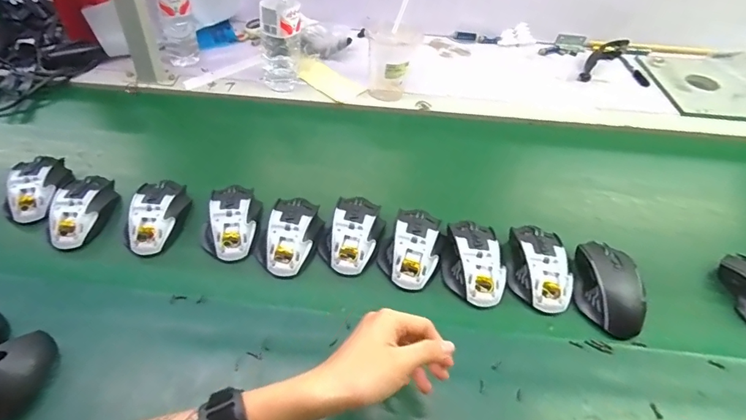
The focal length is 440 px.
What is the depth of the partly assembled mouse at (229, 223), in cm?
58.6
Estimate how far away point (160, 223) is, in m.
0.571
